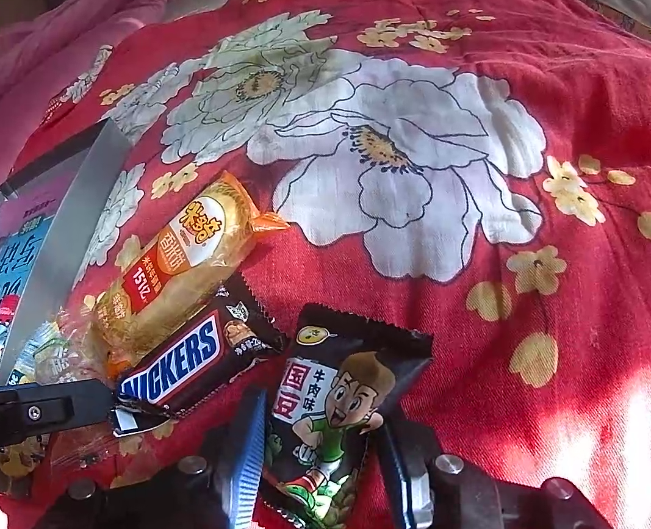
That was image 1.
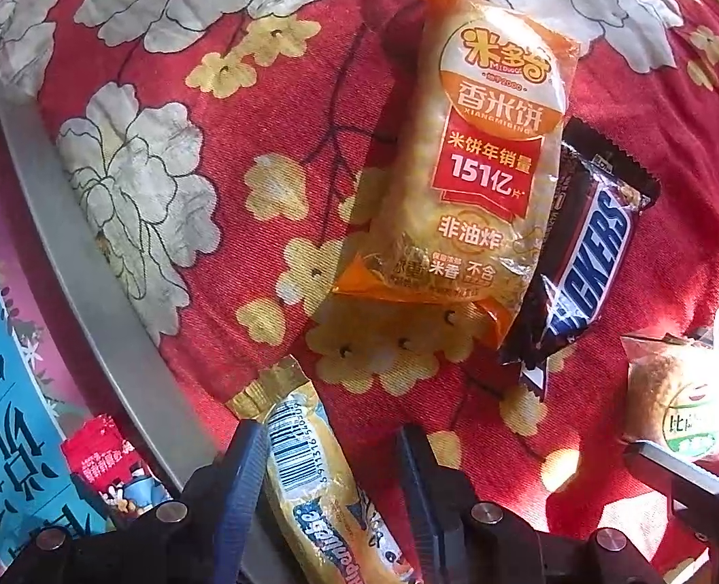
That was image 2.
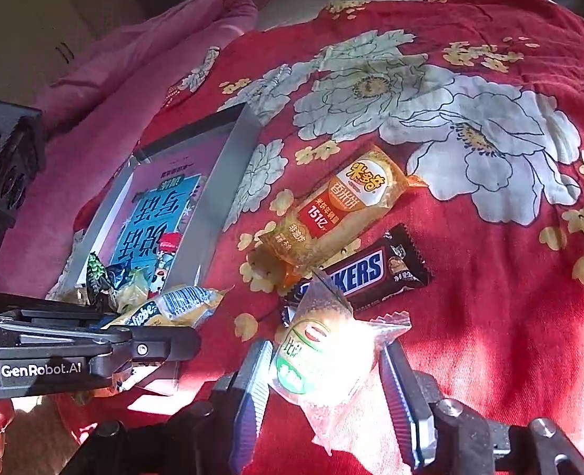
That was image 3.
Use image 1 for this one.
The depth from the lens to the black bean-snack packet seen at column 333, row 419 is 9.3 centimeters.
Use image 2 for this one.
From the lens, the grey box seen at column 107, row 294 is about 12.3 centimeters away.
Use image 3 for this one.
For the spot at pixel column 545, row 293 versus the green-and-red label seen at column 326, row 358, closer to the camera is the green-and-red label seen at column 326, row 358.
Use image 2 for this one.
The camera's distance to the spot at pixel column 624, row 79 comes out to 11.7 centimeters.
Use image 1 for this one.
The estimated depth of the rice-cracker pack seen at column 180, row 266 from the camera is 13.9 centimeters.
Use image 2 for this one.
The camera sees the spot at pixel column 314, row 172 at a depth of 12.2 centimeters.
